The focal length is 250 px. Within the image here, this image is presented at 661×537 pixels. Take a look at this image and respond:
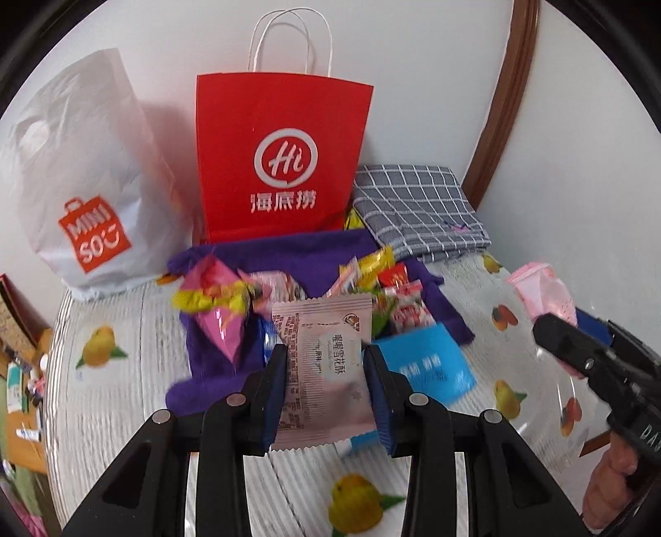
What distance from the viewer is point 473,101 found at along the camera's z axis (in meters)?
0.426

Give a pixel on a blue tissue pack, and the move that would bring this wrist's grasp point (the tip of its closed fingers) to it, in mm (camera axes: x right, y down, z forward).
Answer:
[430,364], offset (103, 42, 97)

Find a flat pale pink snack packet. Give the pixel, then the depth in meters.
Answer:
(322, 372), 0.105 meters

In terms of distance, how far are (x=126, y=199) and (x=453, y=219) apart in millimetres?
595

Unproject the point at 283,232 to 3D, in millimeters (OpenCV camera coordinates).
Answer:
(-65, -84, 385)

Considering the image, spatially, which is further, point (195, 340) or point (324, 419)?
point (195, 340)

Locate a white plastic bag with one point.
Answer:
(83, 198)

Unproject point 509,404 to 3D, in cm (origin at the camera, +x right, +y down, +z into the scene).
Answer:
(25.7, 16.4, 25.8)

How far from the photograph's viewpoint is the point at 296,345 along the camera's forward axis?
0.115m

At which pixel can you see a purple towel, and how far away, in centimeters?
(298,256), 38.9 centimeters

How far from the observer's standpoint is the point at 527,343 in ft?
1.115

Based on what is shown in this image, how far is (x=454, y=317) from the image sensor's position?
0.312 m

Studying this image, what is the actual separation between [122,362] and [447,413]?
1.065ft

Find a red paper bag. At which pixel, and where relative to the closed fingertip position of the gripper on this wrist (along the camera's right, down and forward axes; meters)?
(281, 165), offset (-0.058, -0.193, 0.172)

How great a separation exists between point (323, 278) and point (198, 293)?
0.616 ft

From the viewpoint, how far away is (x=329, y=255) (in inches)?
15.95

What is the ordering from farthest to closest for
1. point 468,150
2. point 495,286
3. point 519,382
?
point 468,150 → point 495,286 → point 519,382

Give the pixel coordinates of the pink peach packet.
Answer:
[545,293]

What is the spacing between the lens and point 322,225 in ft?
1.327

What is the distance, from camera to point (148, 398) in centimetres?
20.5

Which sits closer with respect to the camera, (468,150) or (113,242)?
(113,242)

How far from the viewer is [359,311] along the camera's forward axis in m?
0.122

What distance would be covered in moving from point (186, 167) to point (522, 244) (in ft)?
2.646
